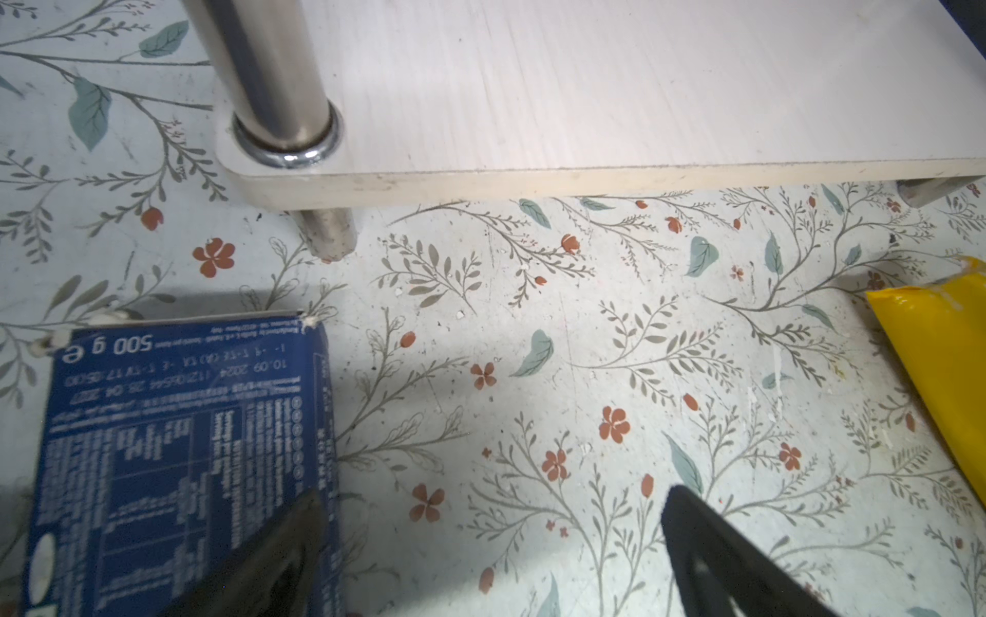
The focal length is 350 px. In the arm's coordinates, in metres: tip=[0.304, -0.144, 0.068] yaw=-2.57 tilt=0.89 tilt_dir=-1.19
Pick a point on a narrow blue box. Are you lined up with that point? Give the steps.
Narrow blue box: at (190, 435)
Going straight down, the gripper lands at: (463, 490)
Offset right in the image ≈ -0.087 m
Offset up in the image ≈ 0.017 m
Image right, in the arm's axes = (cos(yaw), sin(yaw)) = (cos(-2.57), sin(-2.57)) = (-0.841, -0.541)
Image up, in the arm's axes = (-sin(yaw), cos(yaw)) = (0.541, -0.841)
Move = offset right · image right + offset up · image up = -0.087 · (-0.841, -0.541) + 0.017 · (0.541, -0.841) = (0.082, 0.033) m
New position = tip + move = (0.304, -0.144) + (0.082, 0.033) = (0.386, -0.111) m
Distance to move = √(0.082² + 0.033²) = 0.088 m
Lined up (within 0.02 m)? 0.088 ≥ 0.02, so no
